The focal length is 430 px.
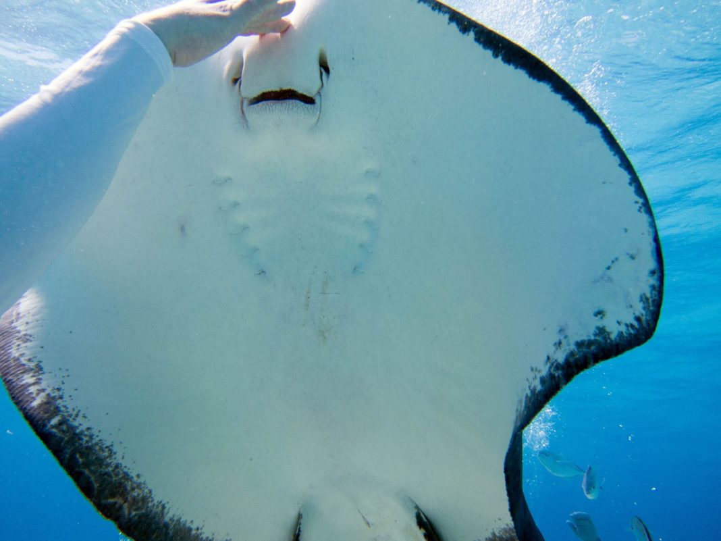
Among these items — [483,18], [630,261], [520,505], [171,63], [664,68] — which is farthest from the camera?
[664,68]

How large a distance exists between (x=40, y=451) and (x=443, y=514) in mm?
50793

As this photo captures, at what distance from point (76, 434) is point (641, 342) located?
2.18 meters

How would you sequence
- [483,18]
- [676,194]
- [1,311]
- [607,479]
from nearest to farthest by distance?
1. [1,311]
2. [483,18]
3. [676,194]
4. [607,479]

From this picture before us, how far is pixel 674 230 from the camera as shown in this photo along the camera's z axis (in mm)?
12992

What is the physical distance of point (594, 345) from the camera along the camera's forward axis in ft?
5.34

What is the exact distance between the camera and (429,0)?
141 centimetres

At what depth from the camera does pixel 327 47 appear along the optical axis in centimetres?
145

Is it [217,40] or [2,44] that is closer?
[217,40]

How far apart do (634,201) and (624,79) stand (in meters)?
8.47

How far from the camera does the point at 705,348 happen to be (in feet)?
67.1

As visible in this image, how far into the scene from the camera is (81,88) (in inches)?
38.6

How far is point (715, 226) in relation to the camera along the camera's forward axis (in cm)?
1263

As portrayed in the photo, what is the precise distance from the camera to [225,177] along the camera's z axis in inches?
68.4

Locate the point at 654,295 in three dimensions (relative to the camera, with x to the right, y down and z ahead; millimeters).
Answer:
(1061, 90, 1564)

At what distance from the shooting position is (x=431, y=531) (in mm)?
2000

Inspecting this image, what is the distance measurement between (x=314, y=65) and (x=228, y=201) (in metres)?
0.65

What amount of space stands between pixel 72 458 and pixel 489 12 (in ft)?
24.1

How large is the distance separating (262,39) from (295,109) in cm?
23

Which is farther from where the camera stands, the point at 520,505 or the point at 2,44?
the point at 2,44

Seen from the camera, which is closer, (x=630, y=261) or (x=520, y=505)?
(x=630, y=261)

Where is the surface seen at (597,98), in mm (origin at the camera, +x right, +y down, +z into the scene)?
(4772, -3472, 8742)

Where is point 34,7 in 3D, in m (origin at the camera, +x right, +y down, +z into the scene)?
(-4.93, -3.96, 6.54)
